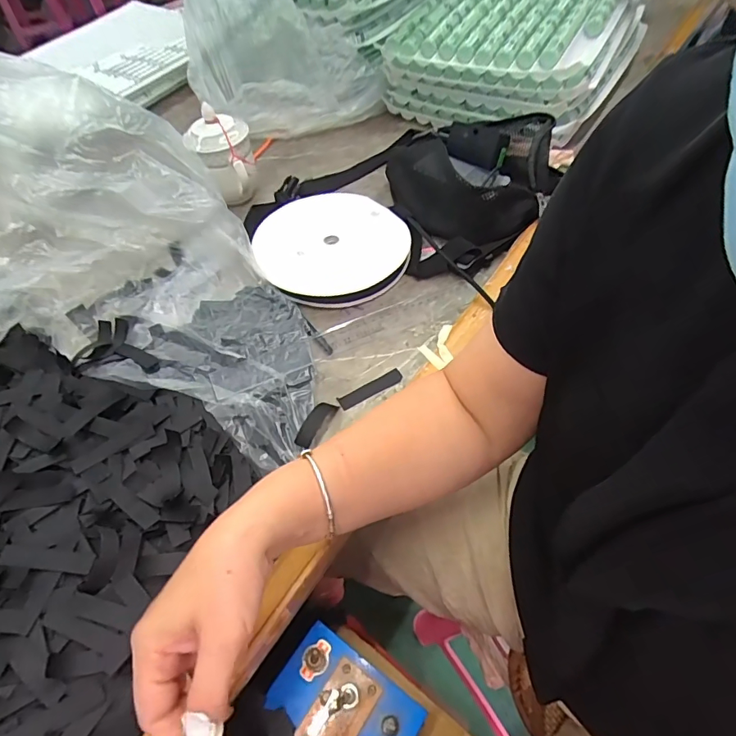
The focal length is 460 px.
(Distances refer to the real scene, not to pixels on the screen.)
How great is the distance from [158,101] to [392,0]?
48.2 centimetres

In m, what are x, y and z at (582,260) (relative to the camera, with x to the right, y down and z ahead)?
(0.115, -0.058, 0.248)

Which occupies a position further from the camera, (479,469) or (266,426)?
(266,426)

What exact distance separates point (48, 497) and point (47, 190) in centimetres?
32.5

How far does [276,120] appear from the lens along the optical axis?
0.766 m

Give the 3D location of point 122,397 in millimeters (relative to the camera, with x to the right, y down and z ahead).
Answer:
(-249, 30, 471)

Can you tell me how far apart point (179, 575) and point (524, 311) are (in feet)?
0.867

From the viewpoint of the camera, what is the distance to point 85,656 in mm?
335

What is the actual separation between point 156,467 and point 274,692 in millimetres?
213

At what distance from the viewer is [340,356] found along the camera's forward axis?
49.8cm

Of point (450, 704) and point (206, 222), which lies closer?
point (206, 222)

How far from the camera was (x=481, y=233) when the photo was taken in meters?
0.576

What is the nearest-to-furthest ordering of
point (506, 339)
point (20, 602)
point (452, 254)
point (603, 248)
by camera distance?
1. point (603, 248)
2. point (506, 339)
3. point (20, 602)
4. point (452, 254)

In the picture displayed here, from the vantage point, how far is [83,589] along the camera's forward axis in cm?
35.6

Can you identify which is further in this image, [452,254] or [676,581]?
[452,254]

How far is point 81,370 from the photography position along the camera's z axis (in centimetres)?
49.8

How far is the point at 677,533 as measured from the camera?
20.8 cm

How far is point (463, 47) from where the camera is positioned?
69.9 cm

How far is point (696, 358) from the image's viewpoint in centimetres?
20.7

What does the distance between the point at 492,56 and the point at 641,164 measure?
58.3cm

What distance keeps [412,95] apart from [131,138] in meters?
0.459

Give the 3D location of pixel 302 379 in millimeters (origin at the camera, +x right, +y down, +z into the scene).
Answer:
(-67, 11, 475)

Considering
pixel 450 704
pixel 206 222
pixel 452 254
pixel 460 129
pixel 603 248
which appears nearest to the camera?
pixel 603 248
